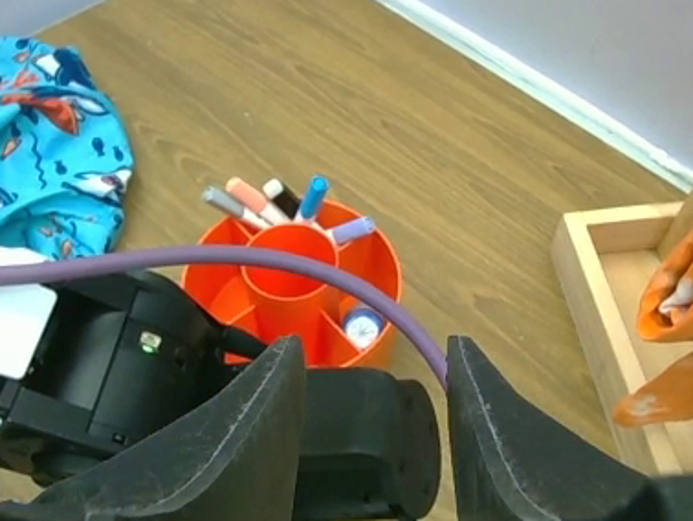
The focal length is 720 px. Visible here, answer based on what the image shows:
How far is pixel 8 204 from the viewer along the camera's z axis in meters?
0.59

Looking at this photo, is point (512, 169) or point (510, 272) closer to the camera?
point (510, 272)

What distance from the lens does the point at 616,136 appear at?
0.71 meters

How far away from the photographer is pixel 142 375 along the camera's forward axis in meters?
0.26

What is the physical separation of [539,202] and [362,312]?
0.26 metres

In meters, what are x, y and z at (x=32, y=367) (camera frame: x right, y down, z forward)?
(-0.105, 0.036, 0.250)

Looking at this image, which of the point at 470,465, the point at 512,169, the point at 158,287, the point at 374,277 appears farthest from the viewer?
the point at 512,169

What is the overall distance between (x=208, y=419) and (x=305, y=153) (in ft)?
1.99

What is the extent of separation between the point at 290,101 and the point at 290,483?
63.9 cm

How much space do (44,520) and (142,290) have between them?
237mm

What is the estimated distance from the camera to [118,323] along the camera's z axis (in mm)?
265

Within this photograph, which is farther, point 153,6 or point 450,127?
point 153,6

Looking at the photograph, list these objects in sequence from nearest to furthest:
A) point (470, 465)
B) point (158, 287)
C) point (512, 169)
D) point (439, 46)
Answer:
1. point (470, 465)
2. point (158, 287)
3. point (512, 169)
4. point (439, 46)

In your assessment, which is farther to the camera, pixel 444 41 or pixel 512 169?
pixel 444 41

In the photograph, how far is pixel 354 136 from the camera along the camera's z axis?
70.9 cm

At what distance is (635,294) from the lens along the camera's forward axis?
59.2 cm

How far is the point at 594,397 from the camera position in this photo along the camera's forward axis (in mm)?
546

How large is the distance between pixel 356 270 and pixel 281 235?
0.227 ft

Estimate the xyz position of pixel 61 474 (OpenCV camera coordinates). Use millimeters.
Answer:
(-98, 74, 255)

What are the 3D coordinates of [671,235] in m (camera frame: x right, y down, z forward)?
(0.275, -0.021, 0.588)

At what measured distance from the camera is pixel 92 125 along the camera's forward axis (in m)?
0.66

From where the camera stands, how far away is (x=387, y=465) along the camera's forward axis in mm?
264

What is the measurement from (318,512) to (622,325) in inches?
12.81
